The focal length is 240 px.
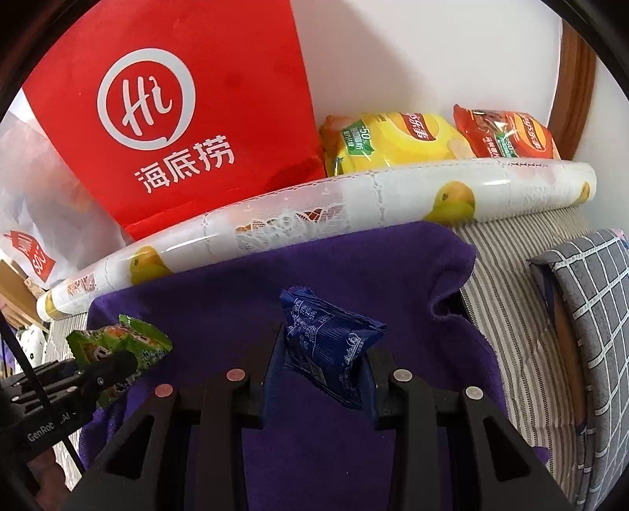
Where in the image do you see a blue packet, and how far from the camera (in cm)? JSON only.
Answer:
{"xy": [330, 346], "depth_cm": 8.9}

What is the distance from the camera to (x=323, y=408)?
13.6 centimetres

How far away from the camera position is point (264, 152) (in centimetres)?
16.5

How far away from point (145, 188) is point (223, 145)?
89 mm

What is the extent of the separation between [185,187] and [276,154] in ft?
0.275

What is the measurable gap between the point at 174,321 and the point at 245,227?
0.106 m

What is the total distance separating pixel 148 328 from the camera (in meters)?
0.153

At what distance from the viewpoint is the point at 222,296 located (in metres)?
0.173

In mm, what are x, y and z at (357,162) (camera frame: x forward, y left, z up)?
(200, -34, 94)

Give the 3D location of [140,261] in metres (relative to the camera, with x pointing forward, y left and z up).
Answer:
(0.160, 0.148, 0.005)

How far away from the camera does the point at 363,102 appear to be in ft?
0.811

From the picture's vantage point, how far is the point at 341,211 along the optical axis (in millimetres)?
157

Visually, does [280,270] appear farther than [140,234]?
No

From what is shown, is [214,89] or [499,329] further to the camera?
[499,329]

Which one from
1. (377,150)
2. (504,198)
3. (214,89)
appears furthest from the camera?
(377,150)

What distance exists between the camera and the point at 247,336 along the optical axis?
0.167 metres

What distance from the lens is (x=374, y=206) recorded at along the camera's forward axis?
0.157 meters

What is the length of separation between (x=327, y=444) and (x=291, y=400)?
38mm
